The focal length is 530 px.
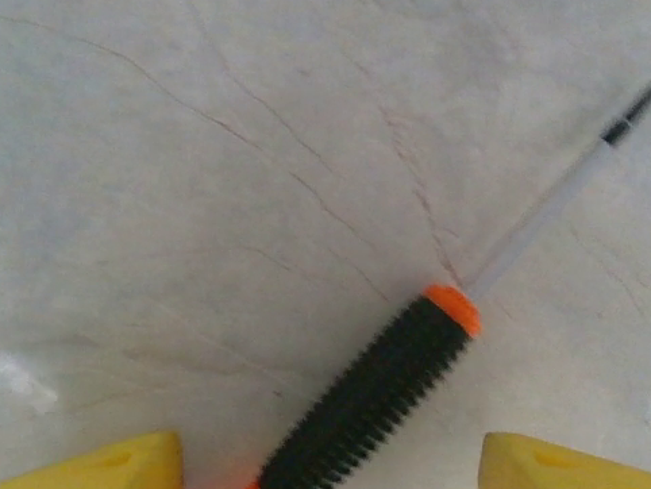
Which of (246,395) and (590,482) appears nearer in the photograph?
(590,482)

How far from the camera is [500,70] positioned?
9.0cm

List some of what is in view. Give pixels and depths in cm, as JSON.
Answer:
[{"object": "screwdriver", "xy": [370, 404], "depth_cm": 8.5}, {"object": "table", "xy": [106, 138], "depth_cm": 8.3}]

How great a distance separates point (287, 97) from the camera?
0.086 meters

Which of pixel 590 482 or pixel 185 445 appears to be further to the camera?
pixel 185 445

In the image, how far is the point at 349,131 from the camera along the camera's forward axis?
88 millimetres

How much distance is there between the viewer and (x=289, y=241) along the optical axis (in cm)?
9.0

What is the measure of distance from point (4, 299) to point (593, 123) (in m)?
0.104

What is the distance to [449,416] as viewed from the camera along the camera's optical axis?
3.89 inches

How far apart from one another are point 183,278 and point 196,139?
0.023m

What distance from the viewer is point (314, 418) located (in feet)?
0.282

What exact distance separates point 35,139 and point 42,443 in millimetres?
51

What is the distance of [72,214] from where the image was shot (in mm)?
84

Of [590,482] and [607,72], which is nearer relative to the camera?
[590,482]

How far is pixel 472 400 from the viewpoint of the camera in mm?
99

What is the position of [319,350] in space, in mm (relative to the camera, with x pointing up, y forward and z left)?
(-19, 93, 1)

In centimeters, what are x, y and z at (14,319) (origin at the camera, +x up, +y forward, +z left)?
(-1.2, 8.5, 5.0)

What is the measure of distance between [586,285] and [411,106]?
47 millimetres
